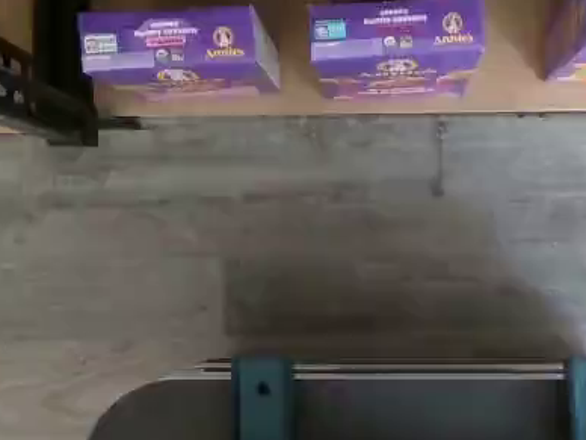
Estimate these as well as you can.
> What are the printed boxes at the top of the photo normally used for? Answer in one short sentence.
They are normally used to package and sell food.
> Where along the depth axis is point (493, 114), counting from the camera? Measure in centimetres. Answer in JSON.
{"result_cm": 98.2}
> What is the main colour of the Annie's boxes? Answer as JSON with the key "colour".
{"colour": "purple"}
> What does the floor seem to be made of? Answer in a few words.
Wood or wood-look planks
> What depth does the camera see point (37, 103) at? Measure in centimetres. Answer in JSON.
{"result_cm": 85.5}
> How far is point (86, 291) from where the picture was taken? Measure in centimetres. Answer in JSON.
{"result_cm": 103.6}
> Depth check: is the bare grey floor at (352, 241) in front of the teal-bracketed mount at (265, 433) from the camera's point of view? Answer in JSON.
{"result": false}
